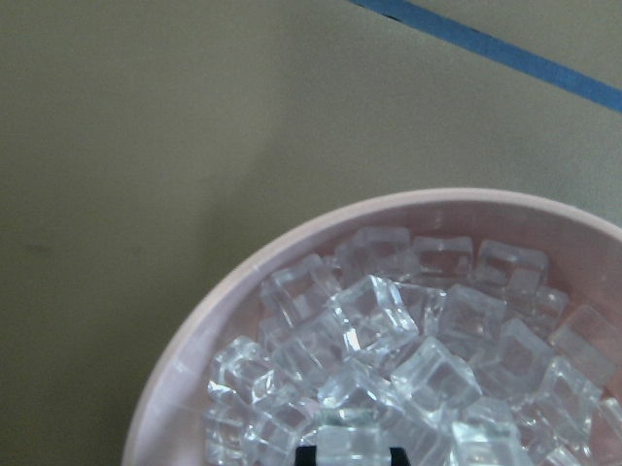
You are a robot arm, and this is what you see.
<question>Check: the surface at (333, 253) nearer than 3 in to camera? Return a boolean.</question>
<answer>False</answer>
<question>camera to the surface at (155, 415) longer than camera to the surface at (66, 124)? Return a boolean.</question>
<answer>False</answer>
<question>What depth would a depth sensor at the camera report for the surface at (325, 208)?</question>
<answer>I'd say 8.9 in.</answer>
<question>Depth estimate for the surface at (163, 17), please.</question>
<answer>The surface at (163, 17) sits about 8.5 in away.</answer>
